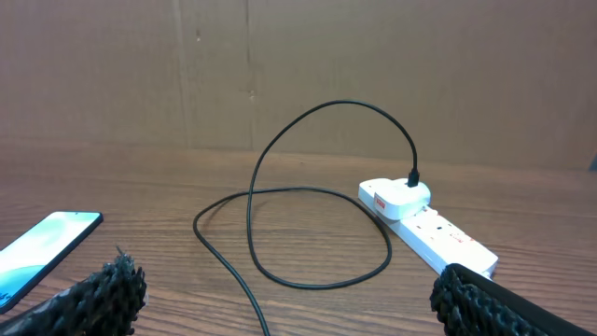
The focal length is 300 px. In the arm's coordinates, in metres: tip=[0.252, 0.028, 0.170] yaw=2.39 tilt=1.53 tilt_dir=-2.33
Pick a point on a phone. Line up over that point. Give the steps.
Phone: at (34, 253)
Going straight down, the gripper lands: below the picture
Offset right in the picture: about -0.305 m
Offset up in the picture: about 0.198 m
Picture right, in the arm's axes = (cos(yaw), sin(yaw)) = (cos(2.39), sin(2.39)) = (-0.731, 0.683)
Picture up, in the arm's axes = (-sin(yaw), cos(yaw)) = (-0.683, -0.731)
Move = offset right * picture right + offset up * picture up = -0.305 * (-0.731, 0.683) + 0.198 * (-0.683, -0.731) = (0.088, -0.353) m
Target = tip + move = (0.252, 0.028) + (0.088, -0.353) = (0.340, -0.325) m
Distance to move = sqrt(0.088^2 + (-0.353)^2) = 0.364 m
Already lined up (within 0.02 m)? 0.364 >= 0.02, so no
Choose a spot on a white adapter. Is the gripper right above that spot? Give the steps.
White adapter: at (396, 202)
Going straight down, the gripper lands: below the picture
Offset right in the picture: about 0.126 m
Offset up in the picture: about 0.249 m
Picture right, in the arm's axes = (cos(yaw), sin(yaw)) = (cos(2.39), sin(2.39)) = (-0.731, 0.683)
Picture up, in the arm's axes = (-sin(yaw), cos(yaw)) = (-0.683, -0.731)
Move = offset right * picture right + offset up * picture up = 0.126 * (-0.731, 0.683) + 0.249 * (-0.683, -0.731) = (-0.262, -0.096) m
Target = tip + move = (0.252, 0.028) + (-0.262, -0.096) = (-0.010, -0.068) m
Distance to move = sqrt((-0.262)^2 + (-0.096)^2) = 0.279 m
Lined up (within 0.02 m)? 0.279 >= 0.02, so no
